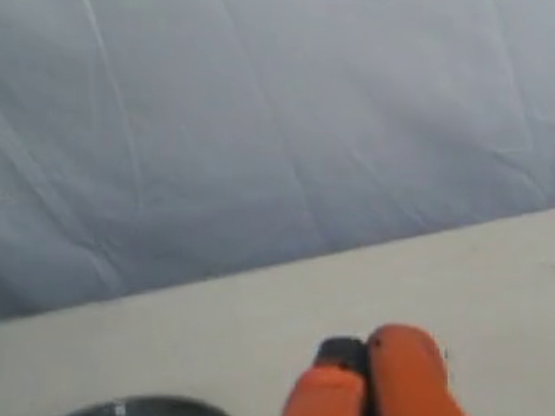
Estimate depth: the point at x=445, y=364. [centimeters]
I'd estimate 56.4 centimeters.
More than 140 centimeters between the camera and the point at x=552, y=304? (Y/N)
N
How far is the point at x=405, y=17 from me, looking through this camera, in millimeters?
Approximately 743 millimeters.
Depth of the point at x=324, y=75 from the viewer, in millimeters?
The depth is 789 millimeters.
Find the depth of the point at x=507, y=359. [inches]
That's 21.6 inches.
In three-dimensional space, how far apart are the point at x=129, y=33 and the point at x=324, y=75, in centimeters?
Around 19.5 centimeters, point to point.
